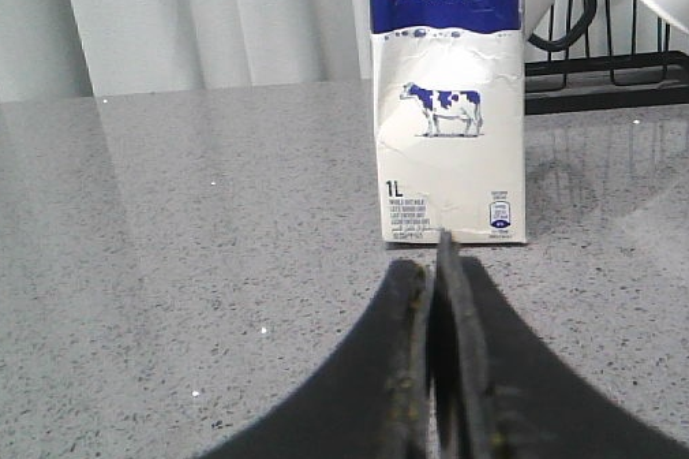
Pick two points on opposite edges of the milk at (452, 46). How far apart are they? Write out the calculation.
Real size ≈ 7.1 cm
Edge pixels: (372, 53), (523, 41)
Apparent size = sqrt((523 - 372)^2 + (53 - 41)^2) = 151 px
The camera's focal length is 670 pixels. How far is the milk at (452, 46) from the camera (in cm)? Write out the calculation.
Distance = focal length * real size / apparent size = 670 * 7.1 / 151 = 31.5 cm
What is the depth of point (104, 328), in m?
0.31
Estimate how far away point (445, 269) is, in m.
0.10
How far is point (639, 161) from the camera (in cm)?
44.7
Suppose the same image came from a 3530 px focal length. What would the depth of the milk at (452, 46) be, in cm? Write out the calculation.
Distance = focal length * real size / apparent size = 3530 * 7.1 / 151 = 166.0 cm
